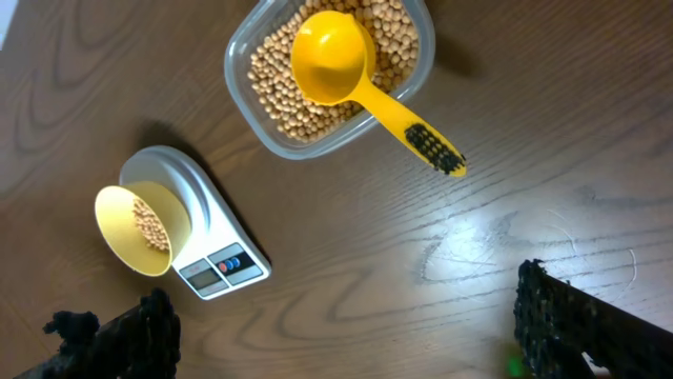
[request] What is the distance between the spot at (335, 284) and the spot at (260, 118), measured point to point in m? Format: JSON
[reply] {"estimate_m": 0.23}
[request] What is the distance between the spot at (599, 333) and the spot at (215, 360), measured point to point in m? Format: JSON
[reply] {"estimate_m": 0.64}
[request] What is the distance between the spot at (368, 45) and the spot at (369, 318), measured point to point in m? Format: JSON
[reply] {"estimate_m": 0.31}
[request] Tell me how far into the scene the spot at (612, 248) sits, measured from the camera. [m] Format: JSON
[reply] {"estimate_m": 0.28}
